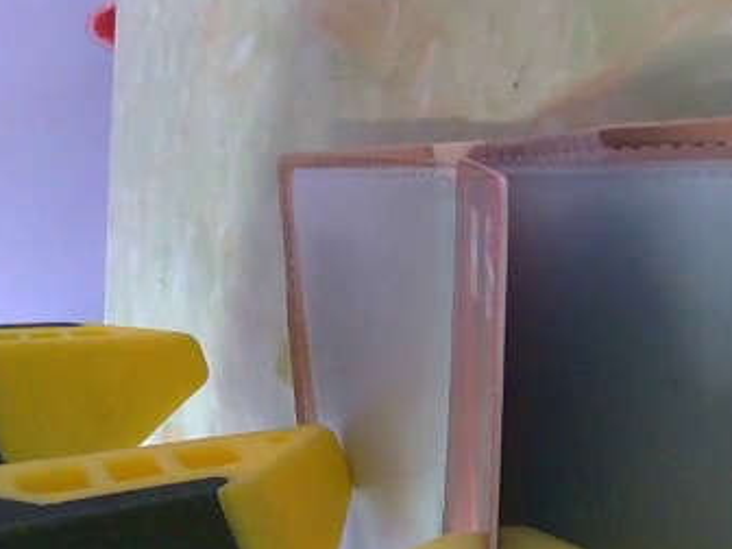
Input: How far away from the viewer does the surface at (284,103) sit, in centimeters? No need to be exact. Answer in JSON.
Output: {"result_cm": 22}
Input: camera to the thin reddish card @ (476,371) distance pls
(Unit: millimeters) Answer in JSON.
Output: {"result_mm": 127}
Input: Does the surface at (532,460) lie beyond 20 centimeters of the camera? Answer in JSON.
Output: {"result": false}
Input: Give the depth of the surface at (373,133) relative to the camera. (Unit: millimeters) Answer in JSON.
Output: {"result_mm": 170}
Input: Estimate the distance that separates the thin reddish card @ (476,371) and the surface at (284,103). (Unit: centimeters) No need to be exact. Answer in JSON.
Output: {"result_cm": 12}
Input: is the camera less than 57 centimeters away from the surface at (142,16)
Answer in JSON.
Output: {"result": true}
